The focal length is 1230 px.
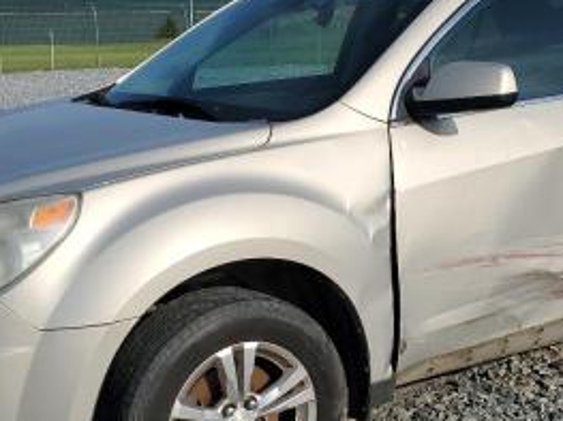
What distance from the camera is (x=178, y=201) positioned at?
3737 mm

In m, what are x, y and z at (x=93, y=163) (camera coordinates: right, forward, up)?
(-0.58, 3.85, 0.14)

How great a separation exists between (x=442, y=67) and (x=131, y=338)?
5.01 feet

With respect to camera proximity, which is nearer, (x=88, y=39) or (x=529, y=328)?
(x=529, y=328)

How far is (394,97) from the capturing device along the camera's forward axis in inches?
169

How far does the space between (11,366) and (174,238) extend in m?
0.60

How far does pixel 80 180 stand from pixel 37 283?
0.38 metres

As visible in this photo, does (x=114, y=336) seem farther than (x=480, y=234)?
No

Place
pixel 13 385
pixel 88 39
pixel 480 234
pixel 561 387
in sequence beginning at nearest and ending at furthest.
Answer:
pixel 13 385 < pixel 480 234 < pixel 561 387 < pixel 88 39

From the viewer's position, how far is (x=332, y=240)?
3996 millimetres

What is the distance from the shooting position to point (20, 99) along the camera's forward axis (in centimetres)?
2353

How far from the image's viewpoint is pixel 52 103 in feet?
16.9

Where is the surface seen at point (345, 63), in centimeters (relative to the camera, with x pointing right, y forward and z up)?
(23, 452, 53)

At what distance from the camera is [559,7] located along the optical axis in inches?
192

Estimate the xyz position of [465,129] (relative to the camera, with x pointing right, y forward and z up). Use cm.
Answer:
(65, 437, 29)

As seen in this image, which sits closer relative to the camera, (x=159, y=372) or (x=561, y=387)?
(x=159, y=372)

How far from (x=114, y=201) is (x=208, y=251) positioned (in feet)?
1.03

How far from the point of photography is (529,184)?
4506 millimetres

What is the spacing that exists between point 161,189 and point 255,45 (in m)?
1.52

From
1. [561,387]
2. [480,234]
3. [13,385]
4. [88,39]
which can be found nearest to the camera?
[13,385]

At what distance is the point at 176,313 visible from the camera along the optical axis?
3.69 m

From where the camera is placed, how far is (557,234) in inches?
182

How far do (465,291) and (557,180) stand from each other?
590 millimetres
